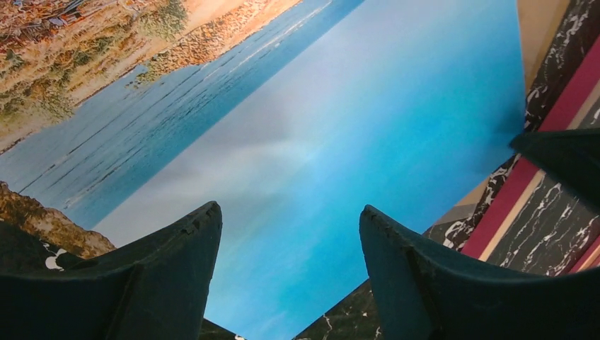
How far does the point at [63, 145] lie from the point of view of this shot?
[A] 6cm
[B] 14cm
[C] 3cm
[D] 1cm
[B]
How far does the point at [557, 223] lie from the point of view of this shot?
[A] 307cm
[B] 77cm
[C] 39cm
[D] 154cm
[C]
How far does the point at [90, 192] lie from the point of view of this shot?
[A] 15cm
[B] 28cm
[A]
How far does the point at [347, 28] lie from the point of view of this shot?
[A] 11cm
[B] 16cm
[B]
How far does the point at [498, 31] lie from the point of view of this shot?
[A] 43cm
[B] 20cm
[B]
How far does the point at [365, 39] lie from the point of view of this shot?
[A] 11cm
[B] 17cm
[B]
